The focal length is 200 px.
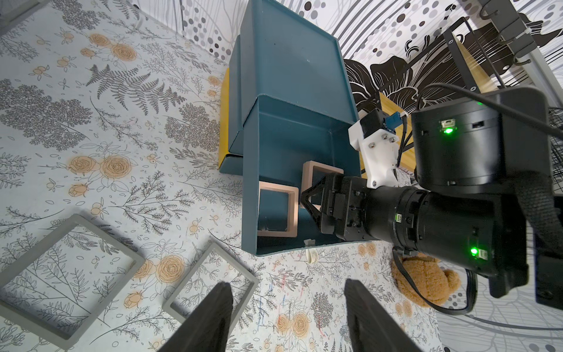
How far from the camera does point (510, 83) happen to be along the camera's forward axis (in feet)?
1.727

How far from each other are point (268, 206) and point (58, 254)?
28.6 centimetres

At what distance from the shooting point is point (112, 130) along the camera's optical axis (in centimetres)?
34.2

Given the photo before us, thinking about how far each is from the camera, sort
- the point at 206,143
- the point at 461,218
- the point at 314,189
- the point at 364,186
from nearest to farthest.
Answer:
the point at 461,218
the point at 364,186
the point at 314,189
the point at 206,143

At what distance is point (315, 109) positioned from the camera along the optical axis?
29.5cm

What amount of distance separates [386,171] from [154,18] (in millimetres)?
603

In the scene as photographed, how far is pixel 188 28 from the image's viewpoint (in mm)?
487

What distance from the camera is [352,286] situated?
86 mm

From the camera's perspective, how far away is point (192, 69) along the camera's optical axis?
0.469 m

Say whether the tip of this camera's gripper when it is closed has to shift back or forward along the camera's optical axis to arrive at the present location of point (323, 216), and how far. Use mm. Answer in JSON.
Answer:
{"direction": "forward", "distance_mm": 155}

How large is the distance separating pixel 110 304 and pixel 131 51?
0.439 meters

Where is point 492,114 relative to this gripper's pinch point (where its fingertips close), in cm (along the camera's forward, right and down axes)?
(2.8, 13.0, -8.7)

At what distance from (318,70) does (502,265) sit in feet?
1.037

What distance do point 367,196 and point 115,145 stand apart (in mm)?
409

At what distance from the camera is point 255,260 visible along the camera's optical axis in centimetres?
38.8

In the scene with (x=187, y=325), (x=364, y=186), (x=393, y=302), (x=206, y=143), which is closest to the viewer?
(x=187, y=325)

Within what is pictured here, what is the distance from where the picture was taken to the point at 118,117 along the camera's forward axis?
354 millimetres

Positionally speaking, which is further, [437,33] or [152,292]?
[437,33]

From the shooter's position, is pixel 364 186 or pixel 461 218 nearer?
pixel 461 218

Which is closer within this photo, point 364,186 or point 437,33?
point 364,186

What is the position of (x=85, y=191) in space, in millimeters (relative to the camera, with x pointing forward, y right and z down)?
(298, -303, 22)

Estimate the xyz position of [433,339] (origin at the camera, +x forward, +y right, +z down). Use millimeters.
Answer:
(561, 424, 436)

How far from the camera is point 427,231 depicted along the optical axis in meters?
0.171

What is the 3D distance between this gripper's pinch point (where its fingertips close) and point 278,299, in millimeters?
337

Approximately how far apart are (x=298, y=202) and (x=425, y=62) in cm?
51.4

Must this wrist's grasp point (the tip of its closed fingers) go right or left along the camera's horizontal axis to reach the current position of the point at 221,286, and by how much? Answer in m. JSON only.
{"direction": "left", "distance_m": 0.028}

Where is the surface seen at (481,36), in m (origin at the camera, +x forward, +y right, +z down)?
(0.456, 0.457, -0.305)
